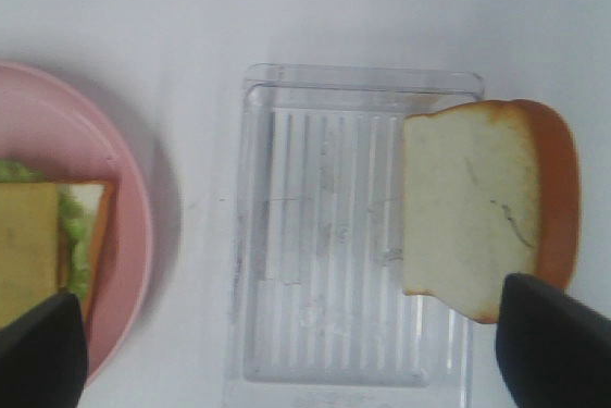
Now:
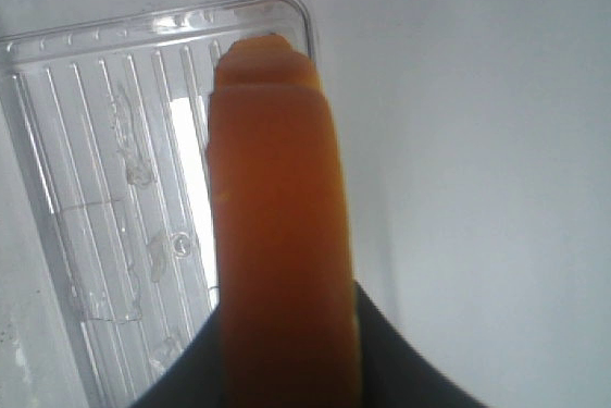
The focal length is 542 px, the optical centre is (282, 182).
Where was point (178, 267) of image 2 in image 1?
[337, 250]
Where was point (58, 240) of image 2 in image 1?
[261, 220]
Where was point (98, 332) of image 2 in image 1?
[267, 289]
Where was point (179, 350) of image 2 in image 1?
[320, 311]
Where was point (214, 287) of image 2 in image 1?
[356, 269]
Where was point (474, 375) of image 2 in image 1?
hidden
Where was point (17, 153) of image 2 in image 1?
[253, 159]
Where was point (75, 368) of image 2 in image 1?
[243, 314]
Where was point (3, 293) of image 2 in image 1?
[209, 250]
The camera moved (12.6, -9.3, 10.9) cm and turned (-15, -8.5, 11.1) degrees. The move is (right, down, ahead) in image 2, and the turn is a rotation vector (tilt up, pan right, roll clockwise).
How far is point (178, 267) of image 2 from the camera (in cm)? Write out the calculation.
In image 1: (337, 250)
Lens distortion: small
Corrected for the turn = (337, 250) rotated by (15, 8.5, -11.1) degrees = (419, 87)
Parallax in x = 419 - 178 = 241 px
Pixels from centre = 419 - 282 = 137 px
Depth = (focal length × move right - pixels from centre × move ahead) / parallax = (542 × 12.6 - 137 × 10.9) / 241 = (6829.2 - 1493.3) / 241 = 5335.9 / 241 = 22.1 cm
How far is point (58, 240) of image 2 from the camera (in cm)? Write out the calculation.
In image 1: (261, 220)
Lens distortion: small
Corrected for the turn = (261, 220) rotated by (15, 8.5, -11.1) degrees = (336, 73)
Parallax in x = 336 - 58 = 278 px
Pixels from centre = 336 - 282 = 54 px
Depth = (focal length × move right - pixels from centre × move ahead) / parallax = (542 × 12.6 - 54 × 10.9) / 278 = (6829.2 - 588.6) / 278 = 6240.6 / 278 = 22.4 cm
